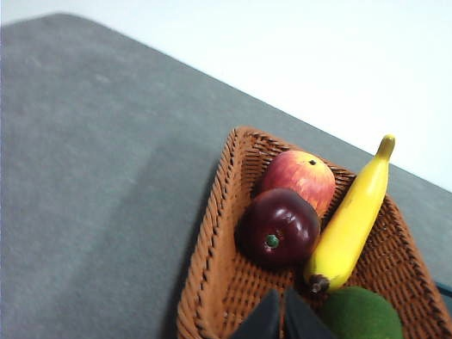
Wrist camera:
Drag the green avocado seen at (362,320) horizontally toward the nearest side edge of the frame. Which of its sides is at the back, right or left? Left
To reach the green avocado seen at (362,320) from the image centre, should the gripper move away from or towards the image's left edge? Away from
